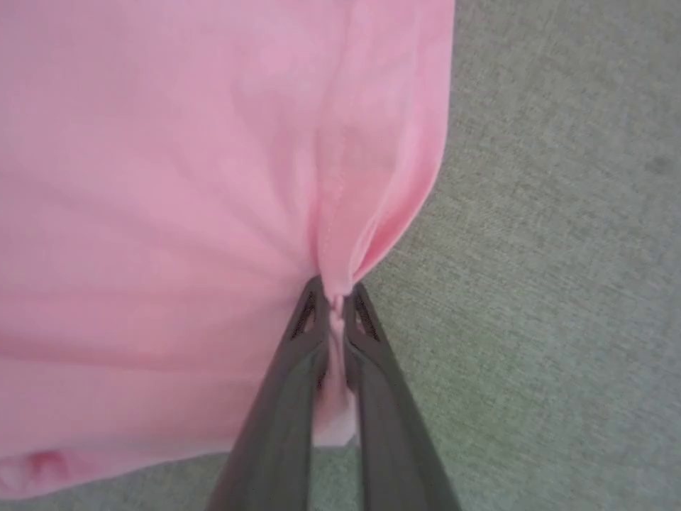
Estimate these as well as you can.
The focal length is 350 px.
Find the real distance, not the image one, between the surface at column 140, row 56 and the surface at column 77, row 485.
1) 8.1 cm
2) 12.2 cm
3) 5.3 cm
4) 3.5 cm
2) 12.2 cm
distance from camera to the surface at column 492, row 211?
1) 2.8 cm
2) 5.3 cm
3) 10.3 cm
4) 19.9 cm
3) 10.3 cm
Estimate how far from the lens the surface at column 77, row 485 is.
1) 9.3 cm
2) 4.4 cm
3) 2.1 cm
1) 9.3 cm
